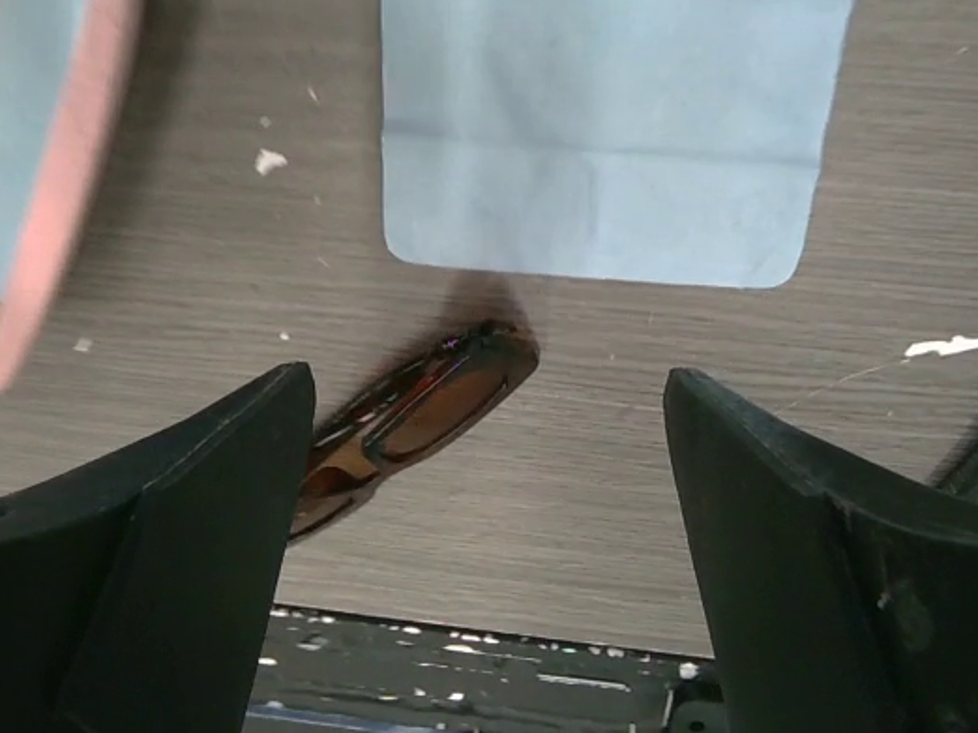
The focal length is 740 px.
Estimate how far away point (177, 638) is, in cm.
8.9
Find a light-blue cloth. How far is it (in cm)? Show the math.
Pixel: (617, 10)
Edges: (385, 61), (838, 61)
Size in the image = 838 - 385 = 453 px
Physical size ~ 13.5 cm
Distance = focal length * physical size / size in the image = 740 * 13.5 / 453 = 22.1 cm
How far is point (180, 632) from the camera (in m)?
0.09
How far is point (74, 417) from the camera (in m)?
0.28
